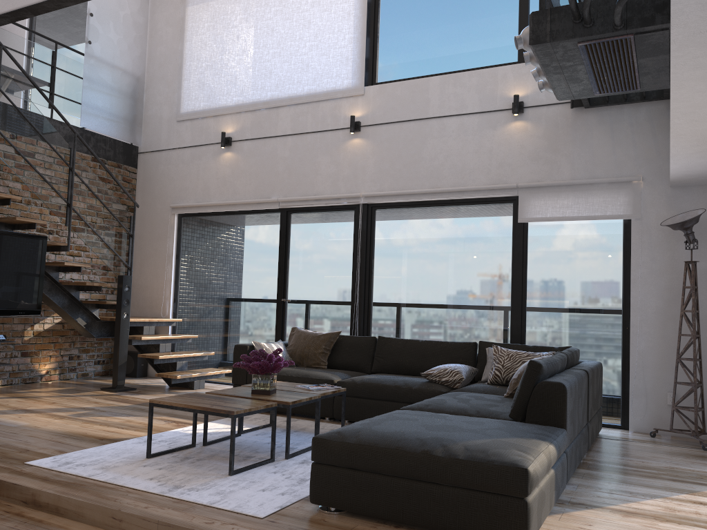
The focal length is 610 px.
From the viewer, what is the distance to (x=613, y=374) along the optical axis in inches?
208

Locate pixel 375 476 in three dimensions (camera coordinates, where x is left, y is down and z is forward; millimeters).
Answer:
(-95, 886, 2684)

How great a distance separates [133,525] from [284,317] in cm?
421

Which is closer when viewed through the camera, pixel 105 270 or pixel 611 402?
pixel 611 402

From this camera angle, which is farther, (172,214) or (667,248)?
(172,214)

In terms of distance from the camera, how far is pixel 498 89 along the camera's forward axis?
584 centimetres

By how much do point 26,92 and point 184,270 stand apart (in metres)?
2.60

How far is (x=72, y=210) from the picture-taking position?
6003mm

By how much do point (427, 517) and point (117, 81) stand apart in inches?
272

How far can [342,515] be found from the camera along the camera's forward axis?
2.78 m

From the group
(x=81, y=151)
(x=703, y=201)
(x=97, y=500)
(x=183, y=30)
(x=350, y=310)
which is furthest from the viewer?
(x=183, y=30)

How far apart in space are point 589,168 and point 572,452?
290 centimetres

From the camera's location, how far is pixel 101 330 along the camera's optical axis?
6930mm

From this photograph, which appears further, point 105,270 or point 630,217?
point 105,270

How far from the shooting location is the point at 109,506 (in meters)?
2.78

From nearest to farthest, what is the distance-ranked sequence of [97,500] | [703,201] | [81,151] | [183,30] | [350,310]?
[97,500] < [703,201] < [350,310] < [81,151] < [183,30]

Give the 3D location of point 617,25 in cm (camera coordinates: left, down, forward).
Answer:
(-140, -132, 324)

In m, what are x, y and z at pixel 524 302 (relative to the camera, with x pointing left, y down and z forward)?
(-1.58, 0.26, 5.66)

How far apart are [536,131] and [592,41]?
2.29 meters

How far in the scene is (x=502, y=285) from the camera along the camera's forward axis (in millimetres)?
5780

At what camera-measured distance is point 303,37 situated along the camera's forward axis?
6.90 meters

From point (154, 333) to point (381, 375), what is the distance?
3.19 meters

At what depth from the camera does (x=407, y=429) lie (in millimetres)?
2878
